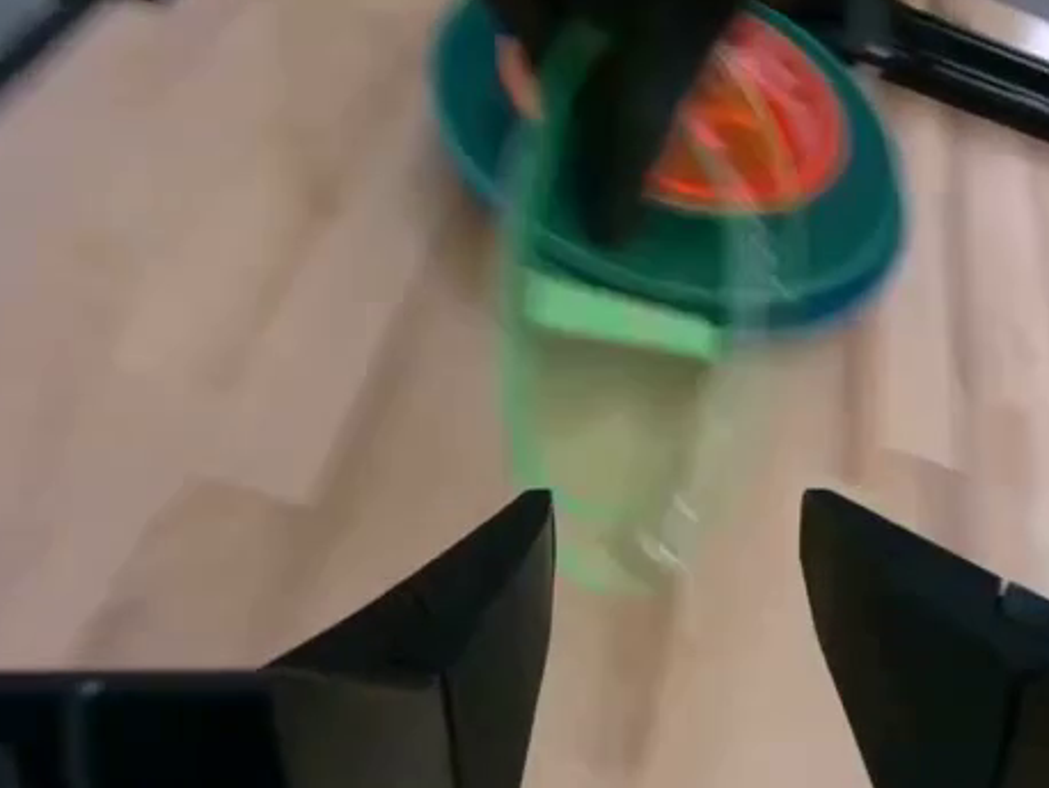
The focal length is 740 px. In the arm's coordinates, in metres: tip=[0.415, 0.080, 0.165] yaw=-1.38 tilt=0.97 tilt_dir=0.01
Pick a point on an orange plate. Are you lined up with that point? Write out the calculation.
Orange plate: pixel (750, 131)
Going straight down, the gripper lands at: (518, 724)
Error right in the image ≈ 0.093 m
Error up in the image ≈ 0.289 m
Image right, in the arm's axes = (cos(yaw), sin(yaw)) = (cos(-1.38), sin(-1.38)) = (0.190, -0.982)
Image up, in the arm's axes = (-sin(yaw), cos(yaw)) = (0.982, 0.190)
Move = error right · image right + error up · image up = 0.093 · (0.190, -0.982) + 0.289 · (0.982, 0.190) = (0.301, -0.036) m
Goal = tip + move = (0.415, 0.080) + (0.301, -0.036) = (0.716, 0.044) m
Distance to move = √(0.301² + (-0.036)²) = 0.303 m
Lined up (within 0.02 m)? 0.303 ≥ 0.02, so no
